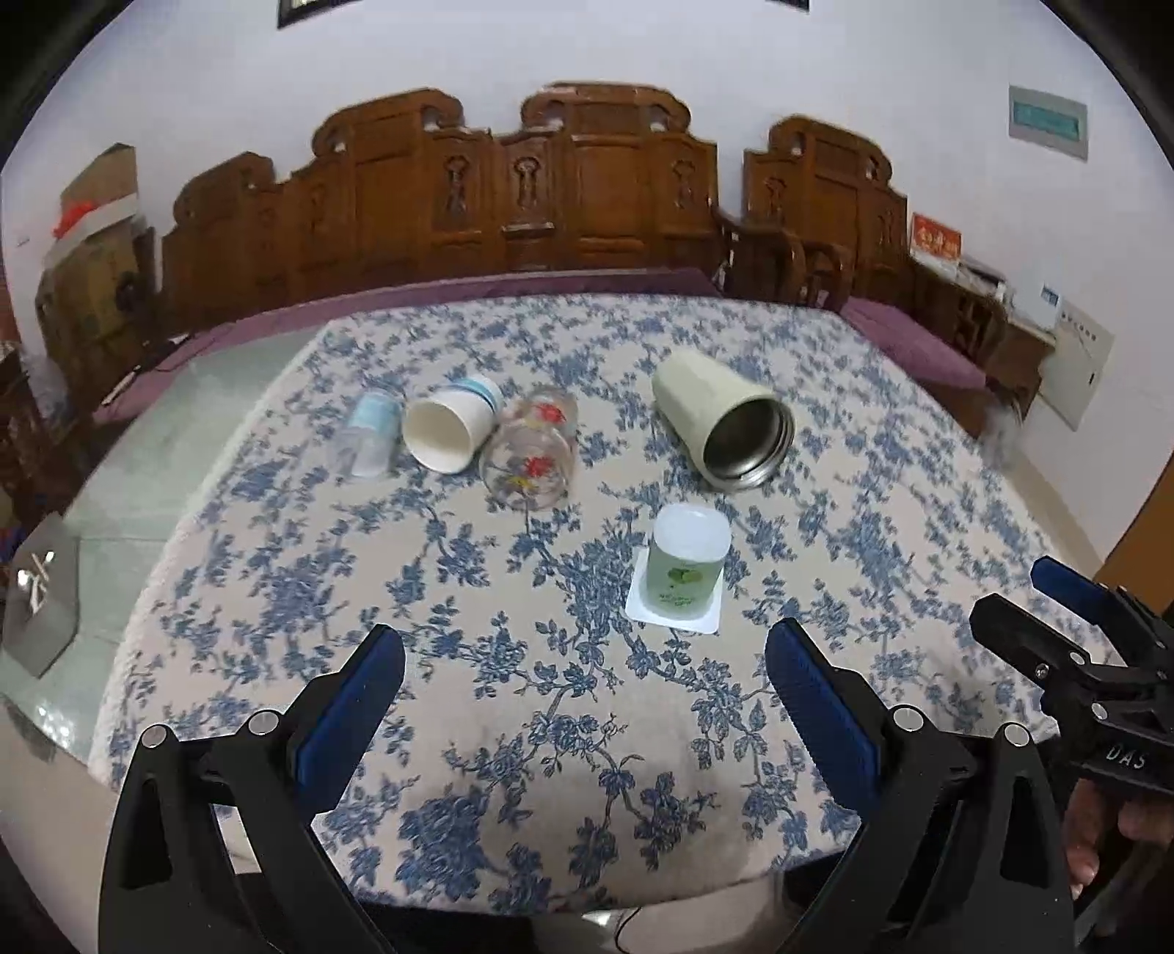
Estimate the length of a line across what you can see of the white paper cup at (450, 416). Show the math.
Real size ≈ 9.5 cm
Edges: (421, 464), (476, 376)
Size in pixels = sqrt((476 - 421)^2 + (464 - 376)^2) = 104 px
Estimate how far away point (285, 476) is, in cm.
37.9
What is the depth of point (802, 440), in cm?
43.5
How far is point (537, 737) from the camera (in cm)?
22.4
